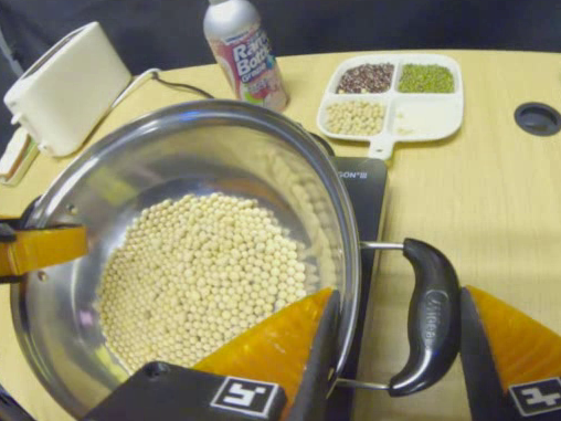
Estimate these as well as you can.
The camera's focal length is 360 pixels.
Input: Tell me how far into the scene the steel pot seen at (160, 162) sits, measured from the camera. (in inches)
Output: 11.5 inches
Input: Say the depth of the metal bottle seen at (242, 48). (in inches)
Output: 13.6 inches
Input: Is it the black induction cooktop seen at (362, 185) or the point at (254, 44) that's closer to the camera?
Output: the black induction cooktop seen at (362, 185)
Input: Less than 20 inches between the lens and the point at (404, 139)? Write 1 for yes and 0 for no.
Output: 1
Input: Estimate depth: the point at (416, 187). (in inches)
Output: 11.5 inches
